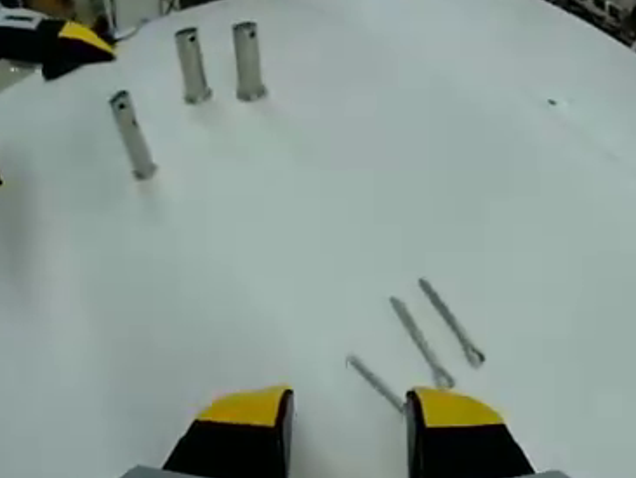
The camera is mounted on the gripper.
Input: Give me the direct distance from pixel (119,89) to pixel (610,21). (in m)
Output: Close to 4.73m.
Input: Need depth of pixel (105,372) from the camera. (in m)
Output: Roughly 0.15m from the viewpoint.
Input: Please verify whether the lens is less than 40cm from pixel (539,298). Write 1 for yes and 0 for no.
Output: 1
